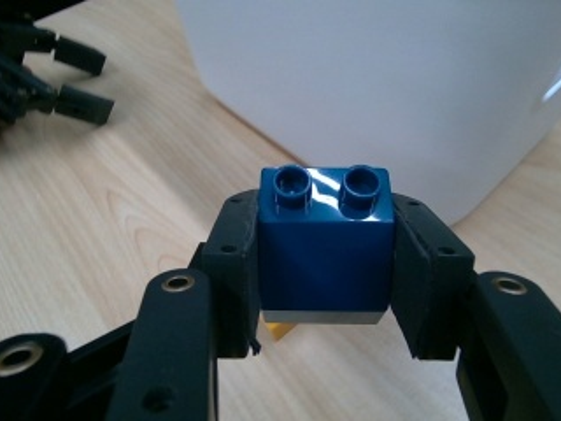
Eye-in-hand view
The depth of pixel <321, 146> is 9.0 inches.
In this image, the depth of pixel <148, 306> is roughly 2.5 inches.
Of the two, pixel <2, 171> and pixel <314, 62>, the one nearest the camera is pixel <314, 62>.
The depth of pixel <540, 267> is 8.2 inches.
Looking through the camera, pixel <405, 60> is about 5.5 inches away.
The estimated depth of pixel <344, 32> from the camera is 6.1 inches.
